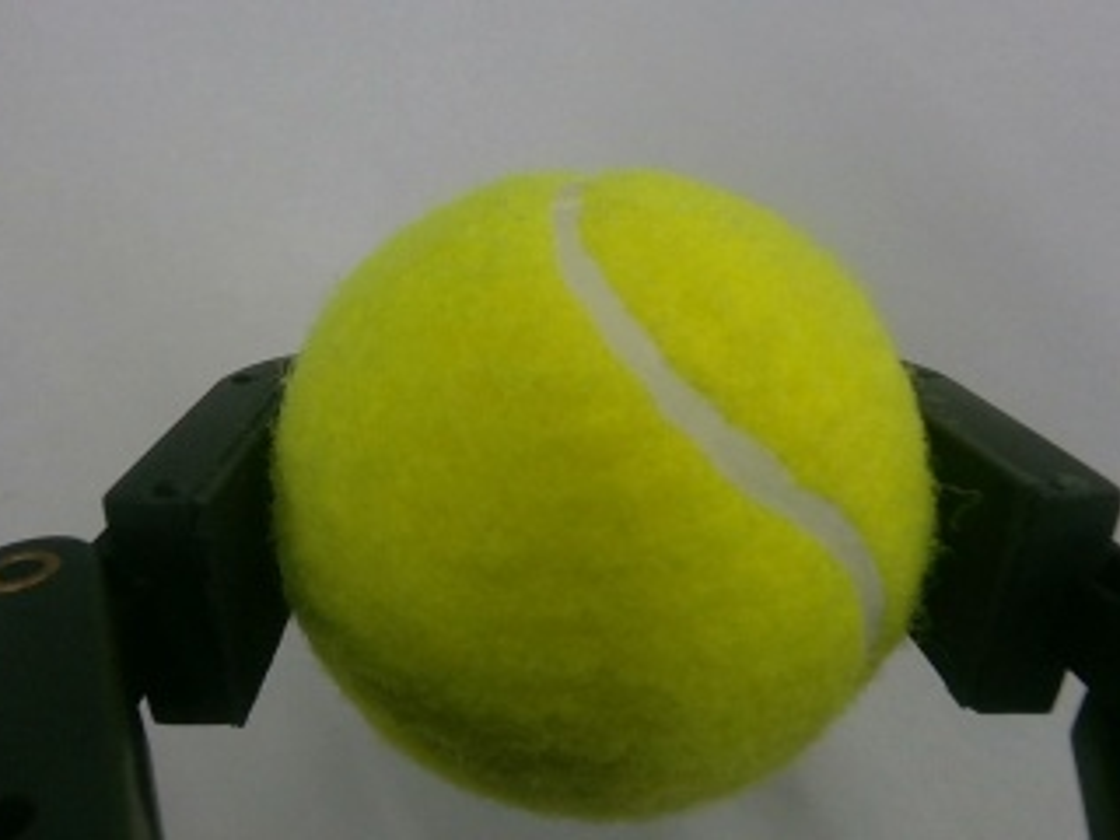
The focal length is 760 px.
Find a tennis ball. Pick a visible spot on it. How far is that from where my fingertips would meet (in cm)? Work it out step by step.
Where the fingertips would meet: at (580, 463), depth: about 11.2 cm
Tennis ball: at (607, 488), depth: about 6.1 cm
Forward = object depth - fingertip depth = 6.1 - 11.2 = -5.1 cm
Right of the fingertips: about -0.2 cm
Down from the fingertips: about -0.1 cm
Distance = sqrt(forward^2 + right^2 + down^2) = sqrt((-5.1)^2 + (-0.2)^2 + (-0.1)^2) = 5.1 cm
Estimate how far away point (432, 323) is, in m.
0.065
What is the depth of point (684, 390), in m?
0.061
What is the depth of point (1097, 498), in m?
0.070
